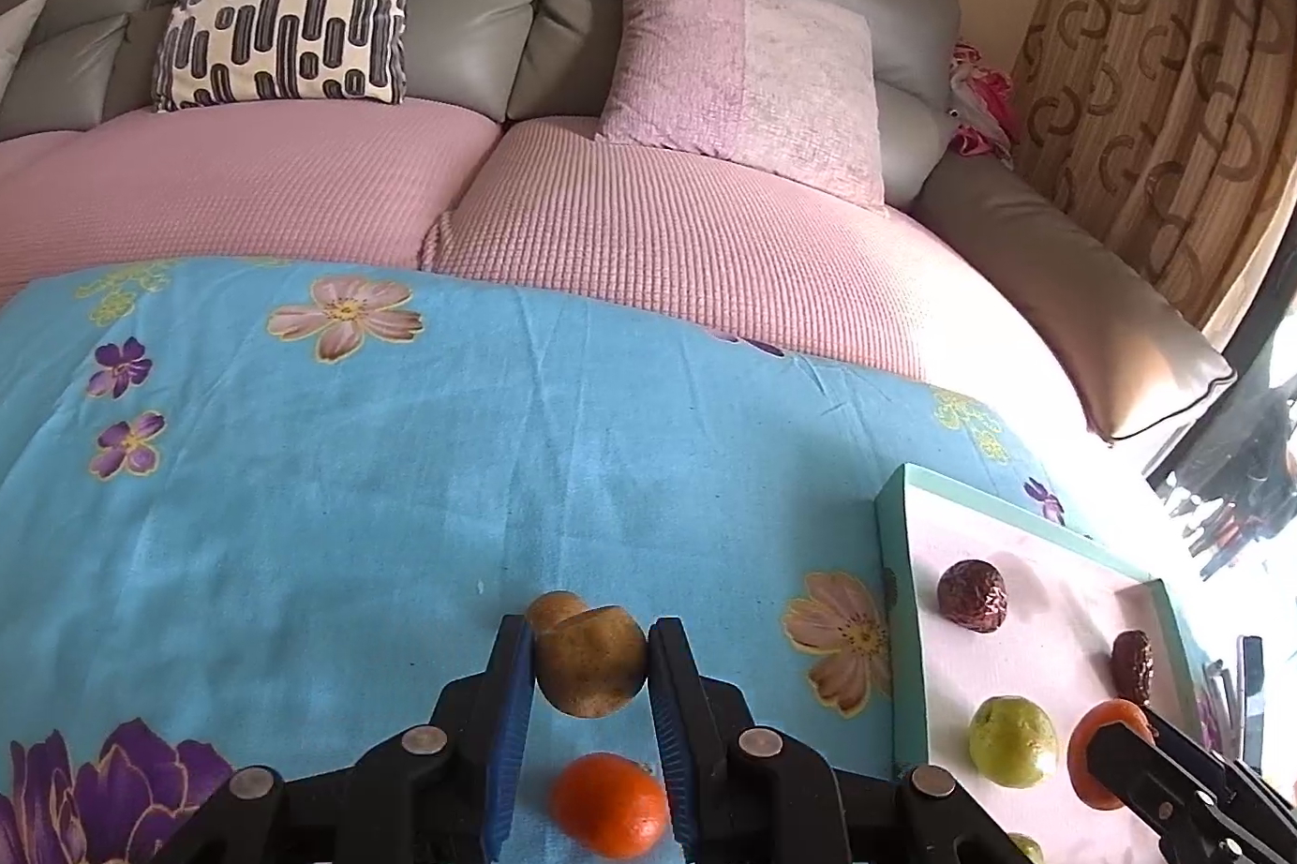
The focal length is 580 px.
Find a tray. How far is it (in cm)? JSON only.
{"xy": [1071, 591], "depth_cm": 27.7}
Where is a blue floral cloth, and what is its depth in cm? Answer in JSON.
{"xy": [207, 515], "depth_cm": 20.0}
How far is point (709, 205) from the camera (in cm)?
50.7
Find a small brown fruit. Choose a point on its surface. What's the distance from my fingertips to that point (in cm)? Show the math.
Where the fingertips would meet: at (583, 630), depth ≈ 13.1 cm
Small brown fruit: at (592, 660), depth ≈ 11.1 cm
Ahead = object depth - fingertip depth = 11.1 - 13.1 = -2.0 cm
Right of the fingertips ≈ 0.2 cm
Down from the fingertips ≈ 0.1 cm
Straight-line distance = √(ahead² + right² + down²) = √((-2.0)² + 0.2² + 0.1²) = 2.0 cm
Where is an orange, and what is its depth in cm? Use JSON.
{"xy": [608, 803], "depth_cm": 14.3}
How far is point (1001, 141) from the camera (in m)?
0.817
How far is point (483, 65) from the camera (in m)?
0.692
